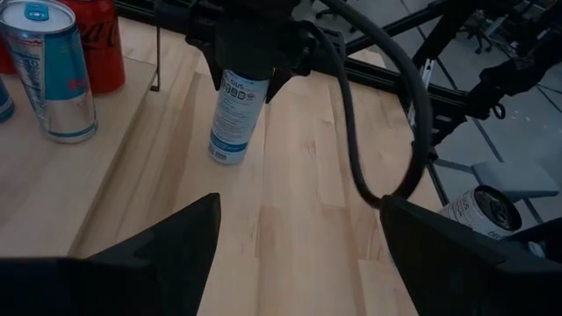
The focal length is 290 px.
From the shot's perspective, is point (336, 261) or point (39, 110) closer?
point (39, 110)

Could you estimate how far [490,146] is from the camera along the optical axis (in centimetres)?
239.4

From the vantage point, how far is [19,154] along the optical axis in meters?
0.289

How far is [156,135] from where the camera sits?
1.347ft

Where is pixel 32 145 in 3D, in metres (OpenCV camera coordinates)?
(-0.267, -0.017, 0.299)

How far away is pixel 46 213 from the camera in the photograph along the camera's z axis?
26.5 cm

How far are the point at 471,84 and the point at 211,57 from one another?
11.520ft

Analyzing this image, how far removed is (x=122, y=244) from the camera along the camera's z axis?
0.208ft

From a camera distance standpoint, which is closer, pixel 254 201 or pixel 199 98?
pixel 254 201

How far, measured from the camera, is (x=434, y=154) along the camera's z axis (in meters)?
0.601

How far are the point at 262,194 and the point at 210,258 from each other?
1.037 feet

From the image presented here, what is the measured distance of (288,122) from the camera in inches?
20.43

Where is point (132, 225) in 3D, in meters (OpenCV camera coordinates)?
(-0.173, 0.074, 0.325)

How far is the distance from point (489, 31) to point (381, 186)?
4.767 metres

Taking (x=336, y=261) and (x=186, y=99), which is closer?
(x=336, y=261)

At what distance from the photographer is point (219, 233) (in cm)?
35.2

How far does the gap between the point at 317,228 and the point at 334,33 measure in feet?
0.824
